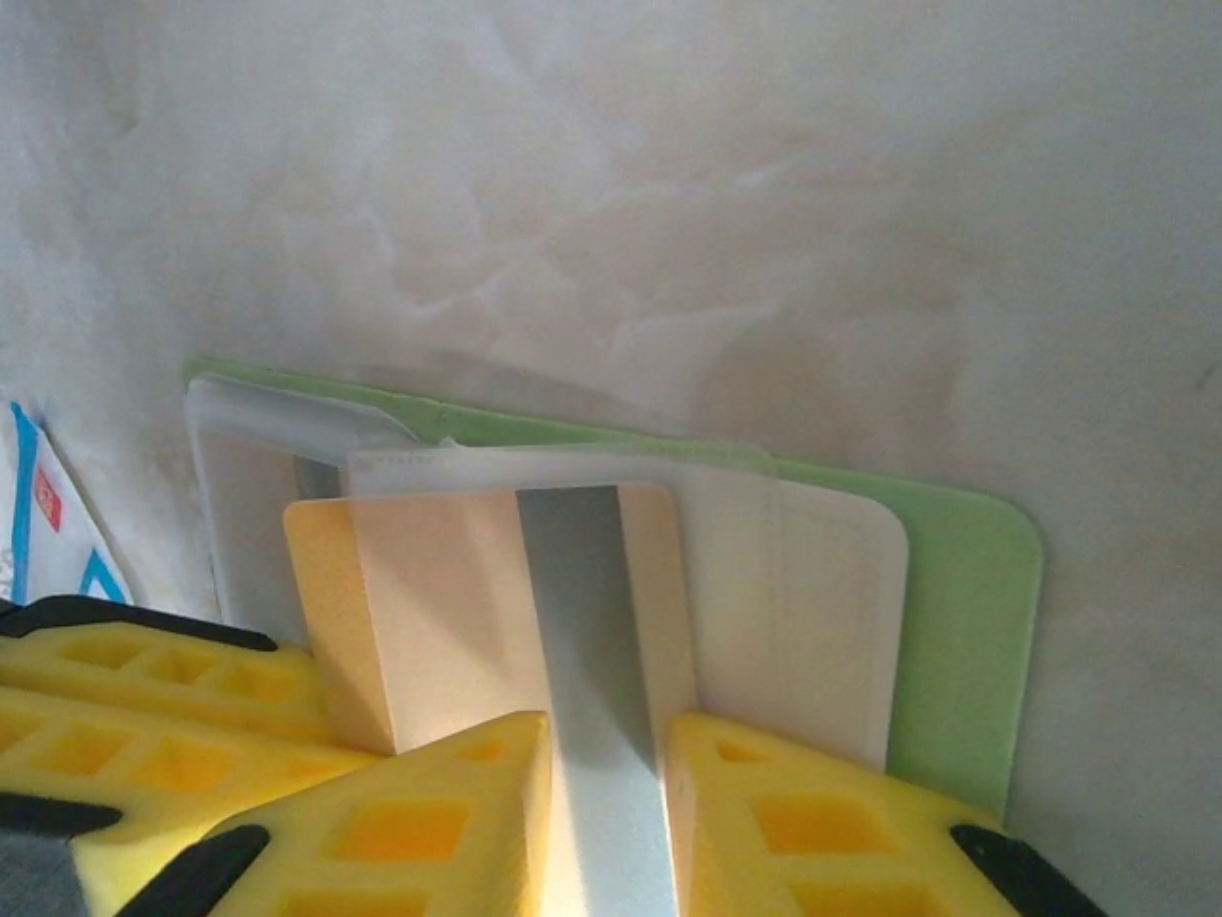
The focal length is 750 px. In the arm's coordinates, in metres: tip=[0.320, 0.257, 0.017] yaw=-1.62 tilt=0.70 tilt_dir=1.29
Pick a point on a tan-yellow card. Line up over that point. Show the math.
Tan-yellow card: pixel (459, 593)
Going straight down, the gripper lands at: (616, 750)
Error right in the picture: about -0.021 m
Error up in the picture: about 0.018 m
Picture right, in the arm's axes = (cos(yaw), sin(yaw)) = (cos(-1.62), sin(-1.62)) = (-0.049, -0.999)
Picture up, in the arm's axes = (-sin(yaw), cos(yaw)) = (0.999, -0.049)
Move = error right * picture right + error up * picture up = -0.021 * (-0.049, -0.999) + 0.018 * (0.999, -0.049) = (0.019, 0.020) m
Goal = tip + move = (0.320, 0.257) + (0.019, 0.020) = (0.339, 0.277) m
Distance to move = sqrt(0.019^2 + 0.020^2) = 0.028 m
Already lined up (within 0.02 m)? 0.028 >= 0.02, so no
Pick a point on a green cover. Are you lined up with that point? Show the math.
Green cover: pixel (965, 631)
Going straight down, the gripper lands at: (616, 750)
Error right in the picture: about 0.035 m
Error up in the picture: about 0.026 m
Picture right, in the arm's axes = (cos(yaw), sin(yaw)) = (cos(-1.62), sin(-1.62)) = (-0.049, -0.999)
Picture up, in the arm's axes = (-sin(yaw), cos(yaw)) = (0.999, -0.049)
Move = error right * picture right + error up * picture up = 0.035 * (-0.049, -0.999) + 0.026 * (0.999, -0.049) = (0.024, -0.036) m
Goal = tip + move = (0.320, 0.257) + (0.024, -0.036) = (0.344, 0.221) m
Distance to move = sqrt(0.024^2 + (-0.036)^2) = 0.043 m
Lined up (within 0.02 m)? 0.043 >= 0.02, so no
